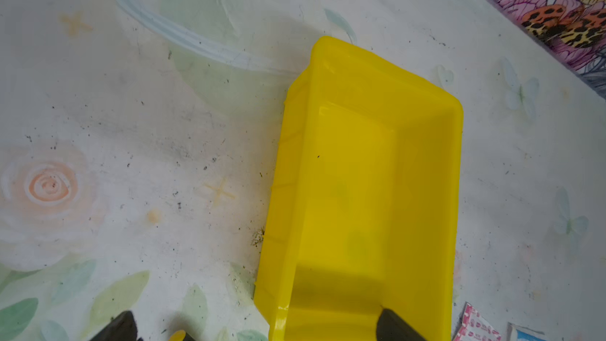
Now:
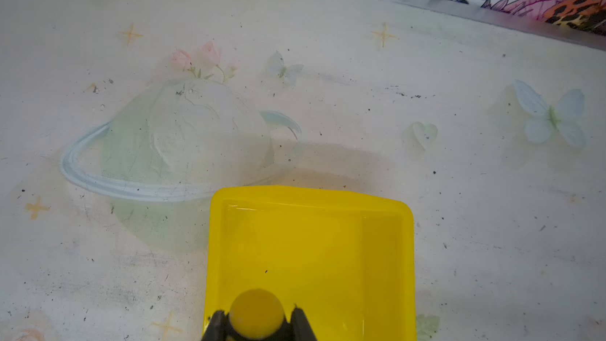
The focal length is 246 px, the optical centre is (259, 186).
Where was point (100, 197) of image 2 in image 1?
[156, 37]
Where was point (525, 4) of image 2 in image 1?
[515, 2]
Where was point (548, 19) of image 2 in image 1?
[523, 22]
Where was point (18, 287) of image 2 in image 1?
[43, 111]
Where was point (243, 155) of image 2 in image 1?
[306, 44]
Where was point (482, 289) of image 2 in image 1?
[468, 209]
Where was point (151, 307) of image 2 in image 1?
[205, 168]
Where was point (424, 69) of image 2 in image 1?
[450, 24]
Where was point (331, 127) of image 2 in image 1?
[380, 46]
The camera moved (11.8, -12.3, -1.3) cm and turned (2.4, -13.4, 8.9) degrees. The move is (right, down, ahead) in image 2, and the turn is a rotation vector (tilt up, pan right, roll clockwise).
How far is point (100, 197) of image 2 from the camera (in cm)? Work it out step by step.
In image 1: (156, 37)
Lens distortion: small, but non-square pixels can throw off triangulation
Depth ≈ 27.6 cm
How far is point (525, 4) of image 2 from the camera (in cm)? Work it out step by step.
In image 1: (515, 2)
Lens distortion: small, but non-square pixels can throw off triangulation
Depth ≈ 36.0 cm
